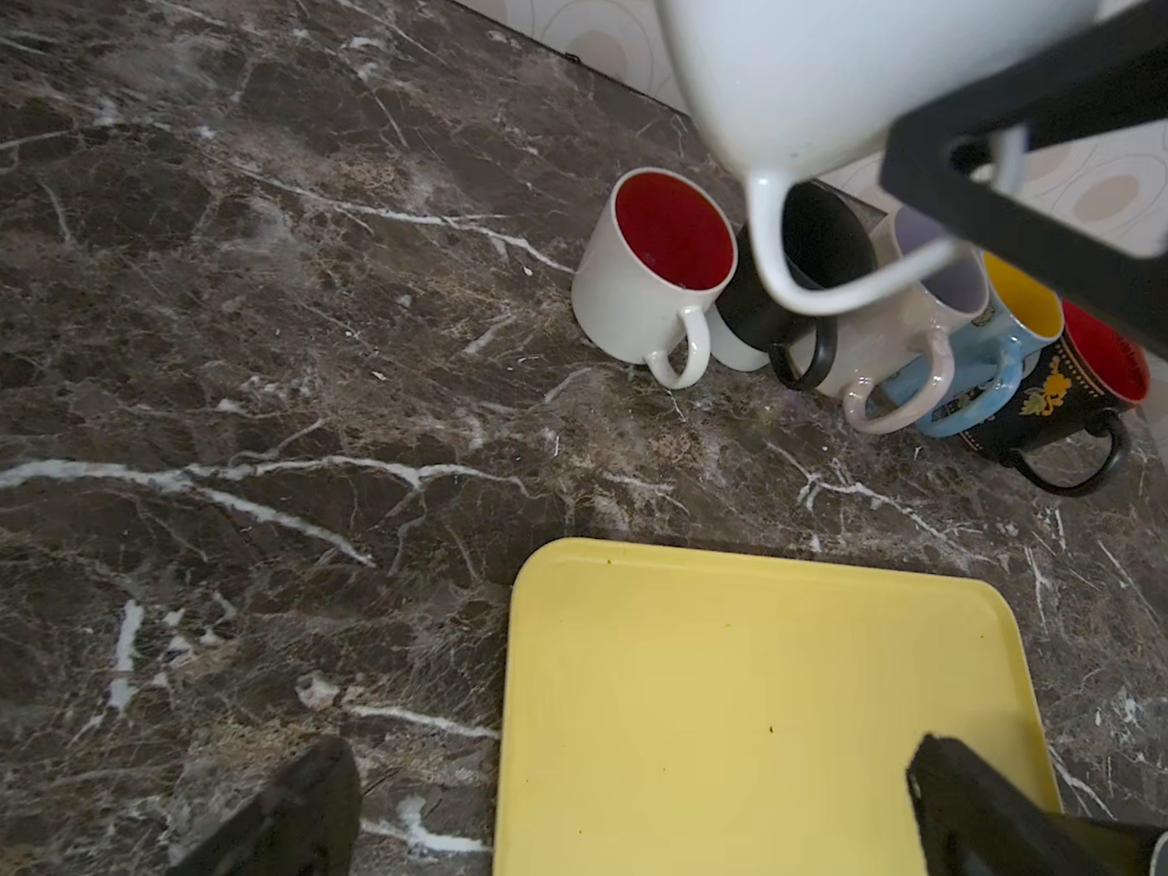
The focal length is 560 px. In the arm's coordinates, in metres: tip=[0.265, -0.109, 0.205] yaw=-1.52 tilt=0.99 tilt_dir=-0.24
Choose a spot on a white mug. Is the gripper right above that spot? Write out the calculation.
White mug: pixel (819, 46)
Going straight down, the gripper lands at: (457, 768)
Gap right in the image: about 0.024 m
Gap up in the image: about 0.134 m
Image right, in the arm's axes = (cos(yaw), sin(yaw)) = (cos(-1.52), sin(-1.52)) = (0.051, -0.999)
Image up, in the arm's axes = (-sin(yaw), cos(yaw)) = (0.999, 0.051)
Move = gap right * image right + gap up * image up = 0.024 * (0.051, -0.999) + 0.134 * (0.999, 0.051) = (0.135, -0.017) m
Target = tip + move = (0.265, -0.109) + (0.135, -0.017) = (0.400, -0.126) m
Distance to move = sqrt(0.135^2 + (-0.017)^2) = 0.136 m
Lined up (within 0.02 m)? 0.136 >= 0.02, so no
